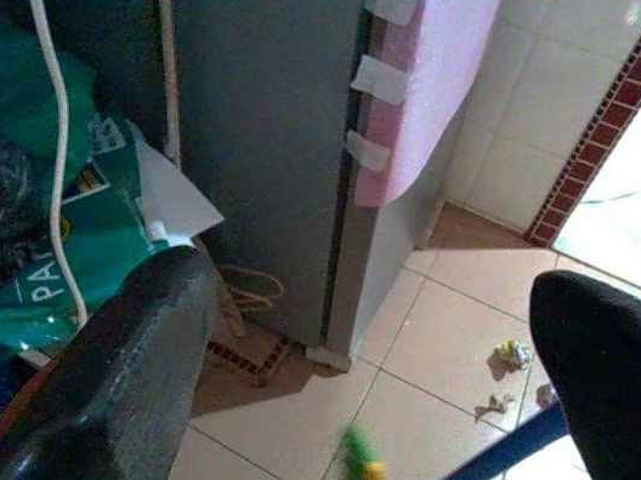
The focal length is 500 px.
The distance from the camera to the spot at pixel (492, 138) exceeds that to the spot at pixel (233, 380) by 25.8cm.
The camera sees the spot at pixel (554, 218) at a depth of 125.5cm.
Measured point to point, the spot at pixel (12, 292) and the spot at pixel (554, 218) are 119.0cm apart.
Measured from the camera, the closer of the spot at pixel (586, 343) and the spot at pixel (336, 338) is the spot at pixel (586, 343).
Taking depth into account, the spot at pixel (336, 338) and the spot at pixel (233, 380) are 22.5cm apart.
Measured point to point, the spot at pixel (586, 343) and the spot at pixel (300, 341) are 89.9cm apart.
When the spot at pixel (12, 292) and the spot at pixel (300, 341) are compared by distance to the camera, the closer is the spot at pixel (12, 292).
